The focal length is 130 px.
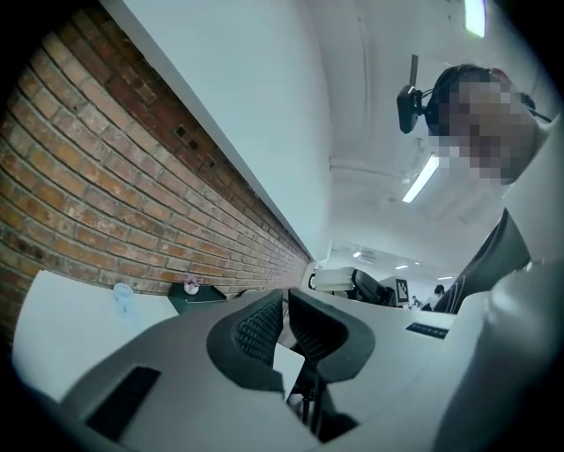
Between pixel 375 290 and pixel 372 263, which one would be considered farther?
pixel 372 263

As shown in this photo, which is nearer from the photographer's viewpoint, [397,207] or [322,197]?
[322,197]

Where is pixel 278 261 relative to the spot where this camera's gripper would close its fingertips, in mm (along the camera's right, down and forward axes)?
(-58, 353, 1311)

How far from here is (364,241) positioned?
2.842 metres

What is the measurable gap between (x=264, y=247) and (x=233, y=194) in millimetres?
559

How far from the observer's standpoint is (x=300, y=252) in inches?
82.00

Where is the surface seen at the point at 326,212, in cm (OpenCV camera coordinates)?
(85.6, -24.4, 257.1)

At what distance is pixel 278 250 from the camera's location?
1335mm

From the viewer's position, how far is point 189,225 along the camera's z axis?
0.492 metres

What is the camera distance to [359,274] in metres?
0.198

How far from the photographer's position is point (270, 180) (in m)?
0.702

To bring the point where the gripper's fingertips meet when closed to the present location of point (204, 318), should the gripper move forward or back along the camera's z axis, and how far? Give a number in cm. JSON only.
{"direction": "back", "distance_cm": 4.9}

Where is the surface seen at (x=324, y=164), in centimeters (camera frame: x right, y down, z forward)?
(55.3, -80.5, 165.7)

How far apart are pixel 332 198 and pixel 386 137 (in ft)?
5.452

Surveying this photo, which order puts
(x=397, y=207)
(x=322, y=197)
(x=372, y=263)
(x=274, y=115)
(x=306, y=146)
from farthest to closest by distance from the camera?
(x=372, y=263) > (x=397, y=207) > (x=322, y=197) > (x=306, y=146) > (x=274, y=115)

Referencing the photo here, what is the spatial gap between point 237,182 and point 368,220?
3236 mm

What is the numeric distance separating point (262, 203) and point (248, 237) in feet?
0.829

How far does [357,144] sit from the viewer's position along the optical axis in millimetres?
1718

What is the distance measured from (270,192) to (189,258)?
1.742 ft

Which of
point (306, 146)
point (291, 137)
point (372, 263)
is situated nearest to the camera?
point (291, 137)

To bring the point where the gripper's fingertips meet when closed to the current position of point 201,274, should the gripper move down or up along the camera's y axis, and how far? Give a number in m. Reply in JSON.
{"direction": "down", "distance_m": 0.196}

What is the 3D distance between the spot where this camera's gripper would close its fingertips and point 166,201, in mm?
526

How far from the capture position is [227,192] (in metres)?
0.629

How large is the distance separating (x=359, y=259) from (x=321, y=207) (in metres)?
3.806

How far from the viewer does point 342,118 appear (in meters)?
1.451

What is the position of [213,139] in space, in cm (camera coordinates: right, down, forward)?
(-27.0, -33.1, 42.9)

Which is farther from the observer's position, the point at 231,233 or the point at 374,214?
the point at 374,214
